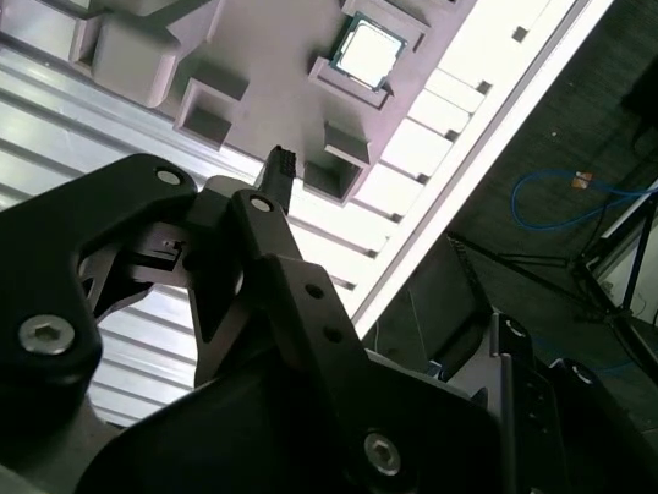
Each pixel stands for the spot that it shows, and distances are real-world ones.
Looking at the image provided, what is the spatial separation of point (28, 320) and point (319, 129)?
1.004ft

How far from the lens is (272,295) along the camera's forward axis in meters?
0.087

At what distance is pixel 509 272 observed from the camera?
1478 mm

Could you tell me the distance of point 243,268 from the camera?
3.92 inches

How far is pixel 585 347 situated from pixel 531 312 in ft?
0.935

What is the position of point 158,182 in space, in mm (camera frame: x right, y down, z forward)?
(-36, -13, 101)

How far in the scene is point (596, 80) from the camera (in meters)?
1.173

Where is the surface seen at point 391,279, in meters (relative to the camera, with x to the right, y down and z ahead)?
(0.056, 0.029, 0.434)

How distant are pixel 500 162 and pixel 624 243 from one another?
1.292 feet

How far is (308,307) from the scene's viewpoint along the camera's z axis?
8.3 centimetres

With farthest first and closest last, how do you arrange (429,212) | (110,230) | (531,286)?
(531,286), (429,212), (110,230)

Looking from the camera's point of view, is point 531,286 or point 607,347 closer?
point 531,286

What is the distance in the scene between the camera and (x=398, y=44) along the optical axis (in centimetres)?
30.7

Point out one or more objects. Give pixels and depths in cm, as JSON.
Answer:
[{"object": "cpu", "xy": [372, 53], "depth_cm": 30.9}]

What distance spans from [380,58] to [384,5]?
31mm

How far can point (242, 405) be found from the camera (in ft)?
0.228

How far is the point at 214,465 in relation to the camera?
60 mm

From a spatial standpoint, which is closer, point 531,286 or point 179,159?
point 179,159
